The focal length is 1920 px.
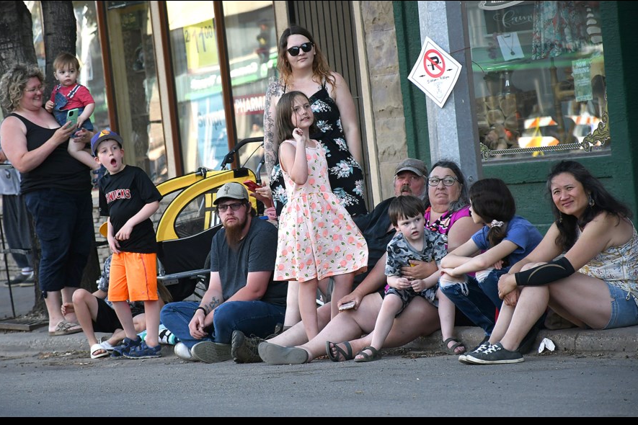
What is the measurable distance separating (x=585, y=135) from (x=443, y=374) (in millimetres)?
8590

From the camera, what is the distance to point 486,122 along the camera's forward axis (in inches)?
823

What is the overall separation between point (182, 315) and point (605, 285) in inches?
161

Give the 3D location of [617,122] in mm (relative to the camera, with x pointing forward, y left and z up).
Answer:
(18592, -2884, 874)

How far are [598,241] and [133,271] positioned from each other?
4.74 metres

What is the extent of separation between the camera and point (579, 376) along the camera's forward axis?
10361 millimetres

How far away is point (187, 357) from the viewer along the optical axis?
1454 cm

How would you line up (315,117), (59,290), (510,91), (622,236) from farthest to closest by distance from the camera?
(510,91)
(59,290)
(315,117)
(622,236)

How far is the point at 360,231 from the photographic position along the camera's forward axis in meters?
13.4

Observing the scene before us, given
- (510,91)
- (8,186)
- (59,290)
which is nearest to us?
(59,290)

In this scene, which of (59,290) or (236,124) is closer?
(59,290)

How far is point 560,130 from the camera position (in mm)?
19825

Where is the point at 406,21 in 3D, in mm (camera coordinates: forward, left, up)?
(21580, -987, 2140)

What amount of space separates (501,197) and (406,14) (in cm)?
981

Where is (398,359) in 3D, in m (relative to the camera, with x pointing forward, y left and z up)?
(12.61, -0.52, -0.97)

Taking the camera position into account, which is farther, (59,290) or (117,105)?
(117,105)

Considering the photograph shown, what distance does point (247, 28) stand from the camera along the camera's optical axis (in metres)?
25.6

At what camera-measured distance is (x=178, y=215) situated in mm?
17400

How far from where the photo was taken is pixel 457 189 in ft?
43.5

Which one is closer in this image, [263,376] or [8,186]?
[263,376]

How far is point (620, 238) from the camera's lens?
1165 centimetres

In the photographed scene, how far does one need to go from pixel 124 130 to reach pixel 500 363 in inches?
687

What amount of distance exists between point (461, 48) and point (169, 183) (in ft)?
16.8
